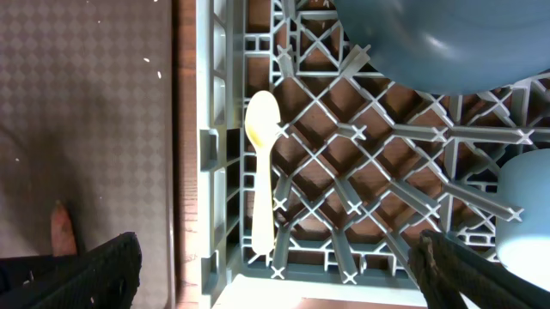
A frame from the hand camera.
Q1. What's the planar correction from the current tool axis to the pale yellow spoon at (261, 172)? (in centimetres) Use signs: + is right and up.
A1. [-1.1, -5.5]

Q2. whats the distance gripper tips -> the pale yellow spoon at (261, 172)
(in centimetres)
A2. 17.1

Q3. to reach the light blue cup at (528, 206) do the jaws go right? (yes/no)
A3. Yes.

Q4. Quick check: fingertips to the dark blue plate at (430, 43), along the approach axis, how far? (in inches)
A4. 4.6

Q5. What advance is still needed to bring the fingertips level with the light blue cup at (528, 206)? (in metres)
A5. 0.086

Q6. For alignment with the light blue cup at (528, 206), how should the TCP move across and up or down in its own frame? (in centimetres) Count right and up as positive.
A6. [17.4, -4.0]

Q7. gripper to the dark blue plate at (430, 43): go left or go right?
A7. right

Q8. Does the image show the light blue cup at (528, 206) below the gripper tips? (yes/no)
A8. No.

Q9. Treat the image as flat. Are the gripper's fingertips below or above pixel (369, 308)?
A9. Above.

